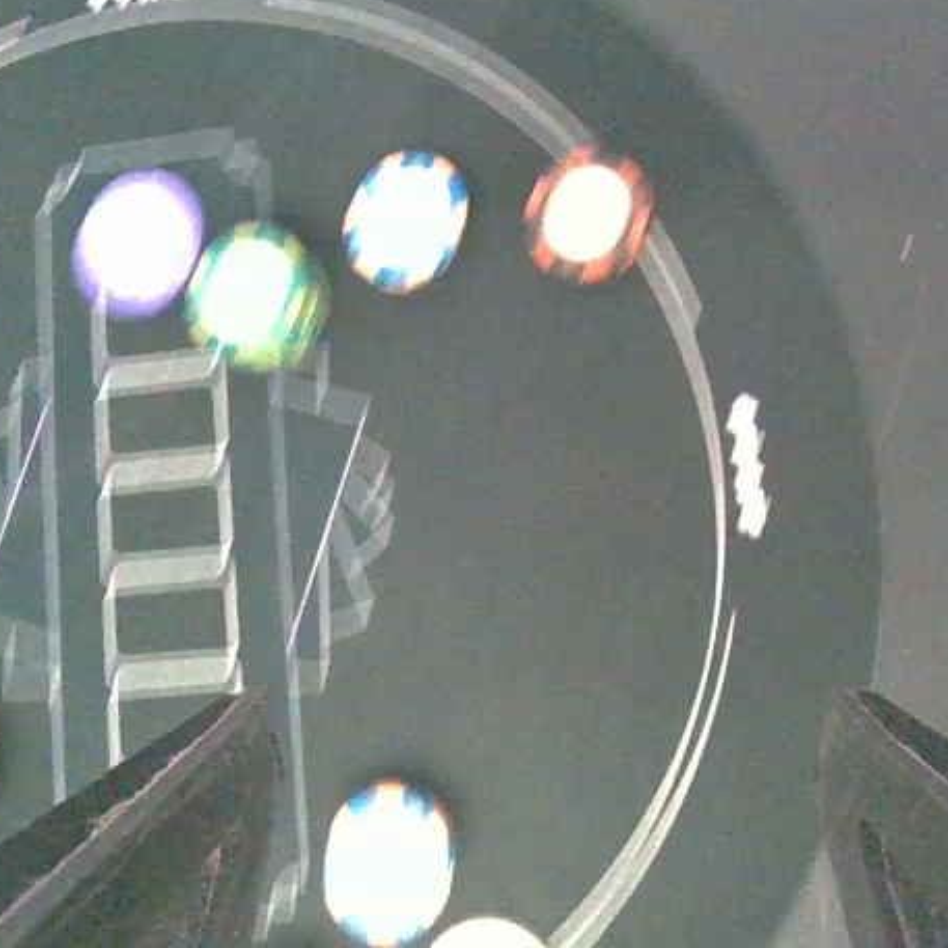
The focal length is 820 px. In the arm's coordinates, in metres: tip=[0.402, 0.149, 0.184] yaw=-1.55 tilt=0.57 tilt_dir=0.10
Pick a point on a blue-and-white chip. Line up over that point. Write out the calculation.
Blue-and-white chip: at (405, 216)
Going straight down, the gripper lands at: (574, 616)
Gap right in the image ≈ -0.055 m
Gap up in the image ≈ 0.134 m
Image right, in the arm's axes = (cos(yaw), sin(yaw)) = (cos(-1.55), sin(-1.55)) = (0.021, -1.000)
Image up, in the arm's axes = (-sin(yaw), cos(yaw)) = (1.000, 0.021)
Move = gap right × image right + gap up × image up = -0.055 × (0.021, -1.000) + 0.134 × (1.000, 0.021) = (0.133, 0.058) m
Target = tip + move = (0.402, 0.149) + (0.133, 0.058) = (0.535, 0.207) m
Distance to move = √(0.133² + 0.058²) = 0.145 m
Lined up to begin with (within 0.02 m)? 0.145 ≥ 0.02, so no
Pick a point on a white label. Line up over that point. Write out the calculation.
White label: at (751, 503)
Going straight down, the gripper lands at: (574, 616)
Gap right in the image ≈ 0.059 m
Gap up in the image ≈ 0.037 m
Image right, in the arm's axes = (cos(yaw), sin(yaw)) = (cos(-1.55), sin(-1.55)) = (0.021, -1.000)
Image up, in the arm's axes = (-sin(yaw), cos(yaw)) = (1.000, 0.021)
Move = gap right × image right + gap up × image up = 0.059 × (0.021, -1.000) + 0.037 × (1.000, 0.021) = (0.038, -0.058) m
Target = tip + move = (0.402, 0.149) + (0.038, -0.058) = (0.440, 0.091) m
Distance to move = √(0.038² + (-0.058)²) = 0.069 m
Lined up to begin with (within 0.02 m)? 0.069 ≥ 0.02, so no
